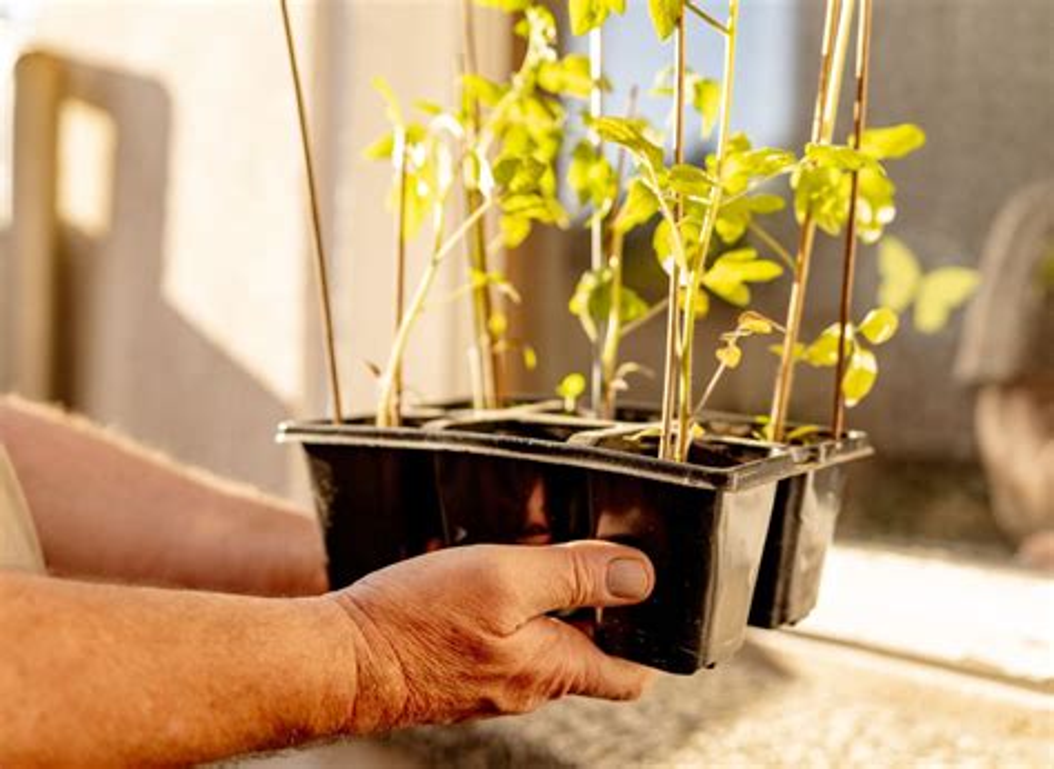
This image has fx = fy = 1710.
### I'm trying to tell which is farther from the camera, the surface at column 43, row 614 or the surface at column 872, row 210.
surface at column 872, row 210

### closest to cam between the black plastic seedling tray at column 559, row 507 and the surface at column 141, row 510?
black plastic seedling tray at column 559, row 507

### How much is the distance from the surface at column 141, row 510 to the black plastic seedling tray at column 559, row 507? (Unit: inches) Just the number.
12.4

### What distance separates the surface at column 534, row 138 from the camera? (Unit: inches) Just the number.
34.0

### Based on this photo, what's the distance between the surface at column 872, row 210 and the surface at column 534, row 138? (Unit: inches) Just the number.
6.9

